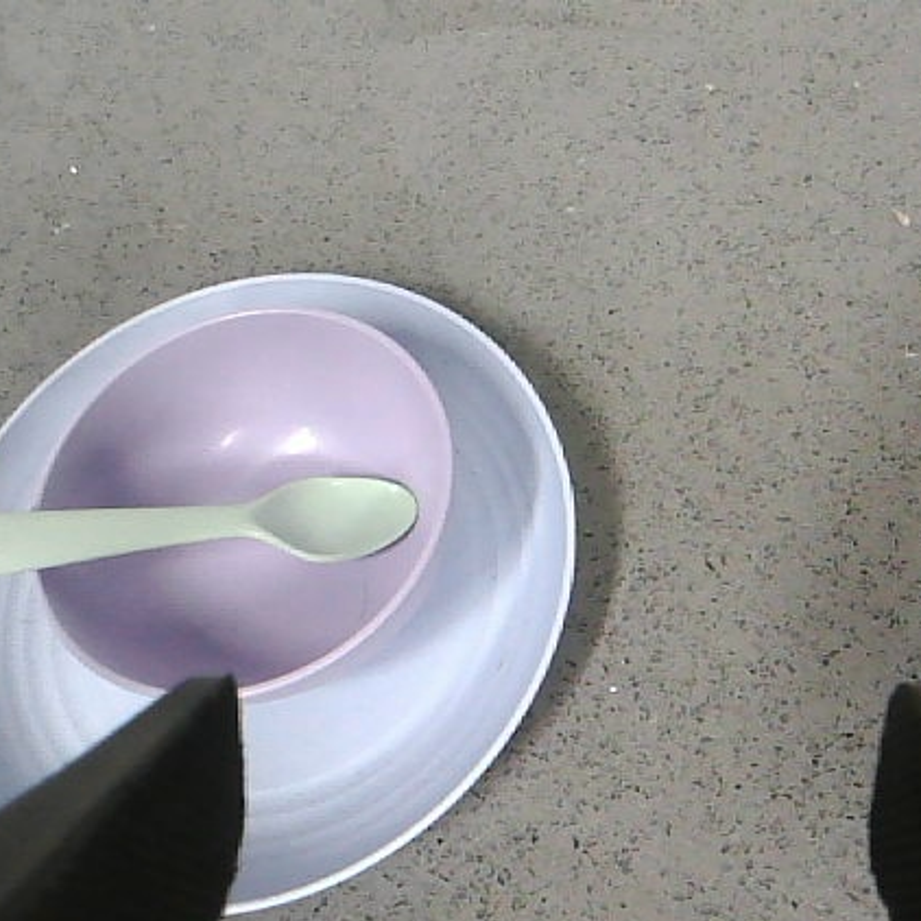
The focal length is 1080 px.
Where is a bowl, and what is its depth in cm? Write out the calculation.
Pixel: (256, 402)
Opposite edges: (245, 313), (245, 695)
Size in pixels = 695 − 313 = 382 px
Physical size ≈ 13.2 cm
Distance = focal length × physical size / size in pixels = 1080 × 13.2 / 382 = 37.3 cm
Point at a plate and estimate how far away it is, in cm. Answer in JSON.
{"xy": [359, 754], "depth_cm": 34.7}
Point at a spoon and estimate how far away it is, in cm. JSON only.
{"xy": [324, 518], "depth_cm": 37.3}
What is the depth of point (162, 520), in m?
0.343
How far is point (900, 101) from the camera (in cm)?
44.8
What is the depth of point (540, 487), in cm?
36.5
